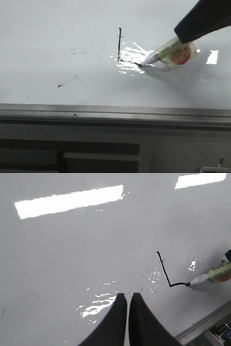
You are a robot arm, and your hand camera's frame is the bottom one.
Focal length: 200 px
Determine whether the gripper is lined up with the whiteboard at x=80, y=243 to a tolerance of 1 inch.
No
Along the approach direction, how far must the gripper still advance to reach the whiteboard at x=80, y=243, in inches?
6.3
